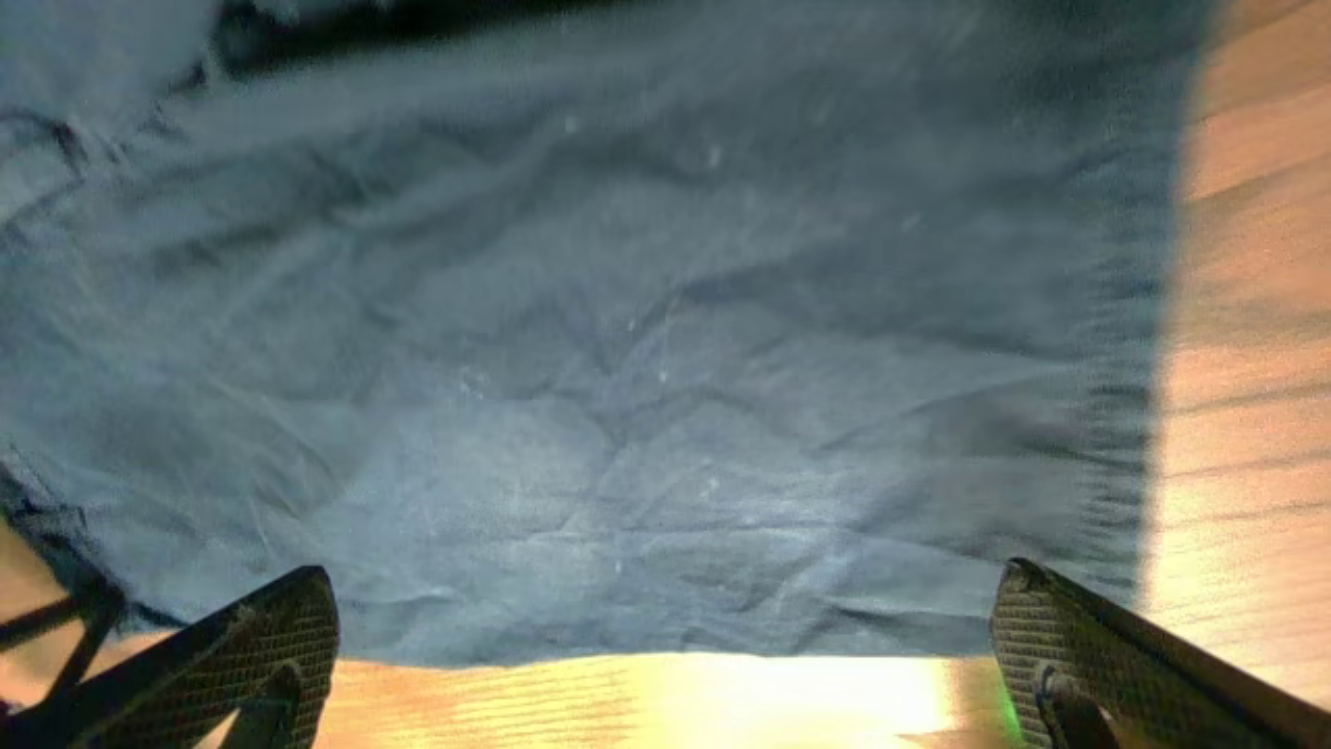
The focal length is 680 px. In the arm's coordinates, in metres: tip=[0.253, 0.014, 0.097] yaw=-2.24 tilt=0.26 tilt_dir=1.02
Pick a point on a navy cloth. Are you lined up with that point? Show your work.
Navy cloth: at (597, 319)
Where the gripper would land: (758, 332)
Gap right in the image ≈ -0.048 m
Gap up in the image ≈ -0.001 m
Image right, in the arm's axes = (cos(yaw), sin(yaw)) = (cos(-2.24), sin(-2.24)) = (-0.620, -0.784)
Image up, in the arm's axes = (-sin(yaw), cos(yaw)) = (0.784, -0.620)
Move = gap right · image right + gap up · image up = -0.048 · (-0.620, -0.784) + (-0.001) · (0.784, -0.620) = (0.029, 0.038) m
Target = tip + move = (0.253, 0.014) + (0.029, 0.038) = (0.282, 0.052) m
Length of the move = √(0.029² + 0.038²) = 0.048 m
Lined up (within 0.02 m)? 0.048 ≥ 0.02, so no
